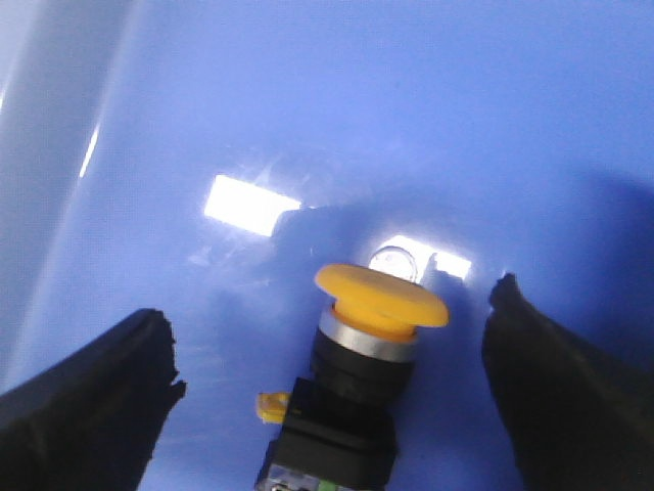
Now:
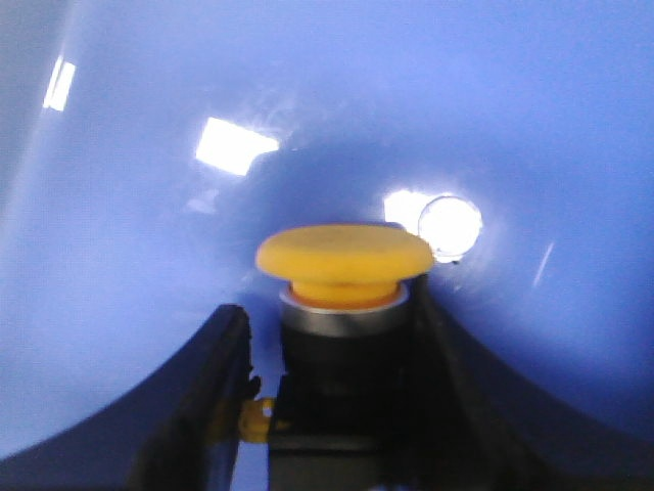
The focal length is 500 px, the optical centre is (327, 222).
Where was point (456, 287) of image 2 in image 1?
hidden
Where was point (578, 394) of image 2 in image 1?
hidden
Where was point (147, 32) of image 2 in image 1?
[158, 107]
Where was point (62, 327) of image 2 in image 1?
hidden
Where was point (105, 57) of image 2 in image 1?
[123, 129]
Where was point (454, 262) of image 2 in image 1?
hidden
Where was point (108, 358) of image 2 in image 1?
hidden
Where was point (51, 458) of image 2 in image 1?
on the gripper
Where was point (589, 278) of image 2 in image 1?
hidden
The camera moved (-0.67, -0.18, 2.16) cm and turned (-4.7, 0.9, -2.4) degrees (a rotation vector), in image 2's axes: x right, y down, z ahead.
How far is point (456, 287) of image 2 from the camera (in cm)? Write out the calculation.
In image 1: hidden, so can't triangulate
Depth ≈ 13.0 cm
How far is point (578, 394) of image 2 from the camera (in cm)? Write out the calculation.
In image 1: hidden, so can't triangulate
Depth ≈ 13.1 cm
